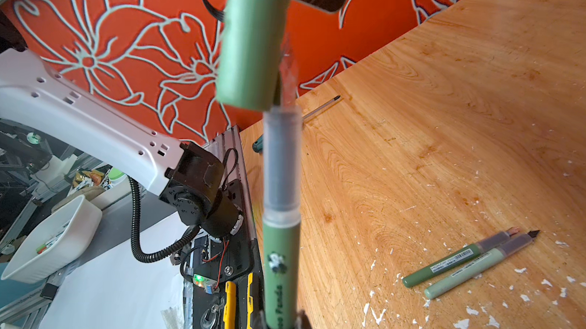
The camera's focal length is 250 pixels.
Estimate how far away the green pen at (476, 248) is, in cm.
24.6
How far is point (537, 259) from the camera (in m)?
0.234
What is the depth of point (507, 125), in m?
0.328
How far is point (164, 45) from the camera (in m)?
0.537
